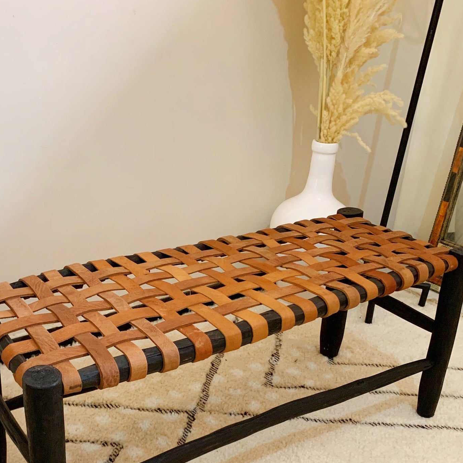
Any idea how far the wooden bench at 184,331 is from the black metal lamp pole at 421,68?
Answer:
Roughly 1.31 m
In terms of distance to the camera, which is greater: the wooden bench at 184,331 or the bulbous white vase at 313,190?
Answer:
The bulbous white vase
